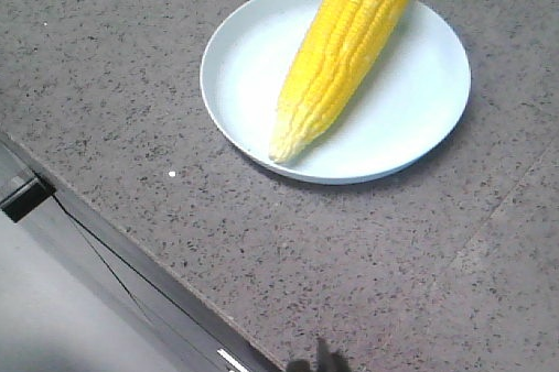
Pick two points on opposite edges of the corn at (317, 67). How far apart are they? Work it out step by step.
Actual size ≈ 4.4 cm
Opposite edges: (296, 56), (356, 89)
Size in pixels = sqrt((356 - 296)^2 + (89 - 56)^2) = 68 px
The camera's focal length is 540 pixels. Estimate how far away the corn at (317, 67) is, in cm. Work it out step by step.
Depth = focal length * actual size / size in pixels = 540 * 4.4 / 68 = 34.9 cm
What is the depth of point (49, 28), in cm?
42.3
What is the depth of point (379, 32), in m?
0.362
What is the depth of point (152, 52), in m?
0.412
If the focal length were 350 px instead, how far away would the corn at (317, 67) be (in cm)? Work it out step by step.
Depth = focal length * actual size / size in pixels = 350 * 4.4 / 68 = 22.6 cm
